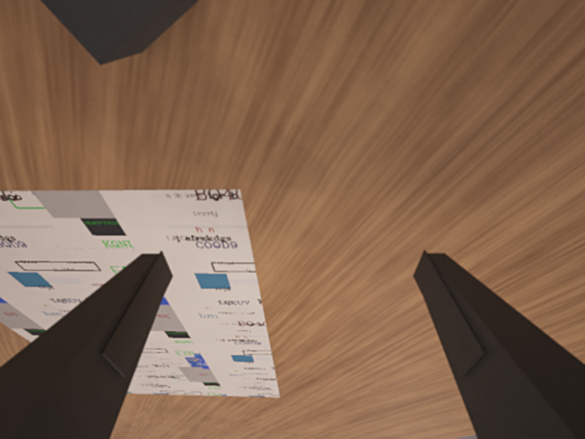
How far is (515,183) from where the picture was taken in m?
0.105

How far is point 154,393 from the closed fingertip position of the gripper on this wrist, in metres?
0.338

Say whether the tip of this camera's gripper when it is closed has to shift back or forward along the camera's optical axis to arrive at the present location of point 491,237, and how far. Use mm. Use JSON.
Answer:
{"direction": "forward", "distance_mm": 34}

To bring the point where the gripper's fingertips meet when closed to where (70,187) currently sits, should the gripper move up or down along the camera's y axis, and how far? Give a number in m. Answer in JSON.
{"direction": "up", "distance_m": 0.030}

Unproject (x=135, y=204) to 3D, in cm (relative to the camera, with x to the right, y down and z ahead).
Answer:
(-7.3, -0.7, 11.8)

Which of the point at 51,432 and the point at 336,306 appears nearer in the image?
the point at 51,432

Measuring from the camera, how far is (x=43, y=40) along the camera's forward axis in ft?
0.255

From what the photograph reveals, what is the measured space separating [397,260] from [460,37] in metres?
0.100

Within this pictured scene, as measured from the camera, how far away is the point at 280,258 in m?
0.140

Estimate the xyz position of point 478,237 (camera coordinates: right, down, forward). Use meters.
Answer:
(0.092, 0.009, 0.126)

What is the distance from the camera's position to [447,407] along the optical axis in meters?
0.311

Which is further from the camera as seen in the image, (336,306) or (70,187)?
(336,306)

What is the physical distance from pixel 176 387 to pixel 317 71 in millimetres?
348

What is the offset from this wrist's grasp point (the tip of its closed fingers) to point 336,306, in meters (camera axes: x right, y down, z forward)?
(0.030, 0.043, 0.080)

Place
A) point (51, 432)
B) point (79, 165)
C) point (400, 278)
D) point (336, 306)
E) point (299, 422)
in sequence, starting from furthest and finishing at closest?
1. point (299, 422)
2. point (336, 306)
3. point (400, 278)
4. point (79, 165)
5. point (51, 432)

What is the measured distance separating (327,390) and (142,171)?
0.292m

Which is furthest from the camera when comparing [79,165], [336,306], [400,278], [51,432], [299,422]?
[299,422]

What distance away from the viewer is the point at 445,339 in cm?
7.4

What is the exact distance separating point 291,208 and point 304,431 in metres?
0.468

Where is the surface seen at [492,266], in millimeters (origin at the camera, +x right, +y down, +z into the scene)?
(110, 26, 140)

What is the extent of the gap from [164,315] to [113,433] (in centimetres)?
50.8

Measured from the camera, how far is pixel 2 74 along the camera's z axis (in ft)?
0.277

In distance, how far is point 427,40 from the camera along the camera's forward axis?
75mm

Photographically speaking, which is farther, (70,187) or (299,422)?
(299,422)

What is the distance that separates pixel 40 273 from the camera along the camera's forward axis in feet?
0.512

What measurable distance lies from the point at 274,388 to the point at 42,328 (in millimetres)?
222

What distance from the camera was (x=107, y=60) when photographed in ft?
0.206
